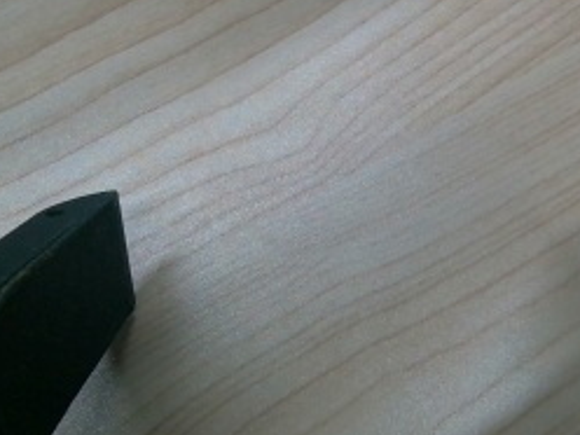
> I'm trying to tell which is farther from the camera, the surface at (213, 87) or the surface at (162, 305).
The surface at (213, 87).
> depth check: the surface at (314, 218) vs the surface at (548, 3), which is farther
The surface at (548, 3).
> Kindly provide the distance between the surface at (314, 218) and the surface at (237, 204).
About 2.1 cm.
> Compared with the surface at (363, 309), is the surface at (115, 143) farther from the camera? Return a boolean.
True
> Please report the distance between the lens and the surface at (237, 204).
About 13.8 cm.
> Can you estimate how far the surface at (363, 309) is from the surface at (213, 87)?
About 8.0 cm.
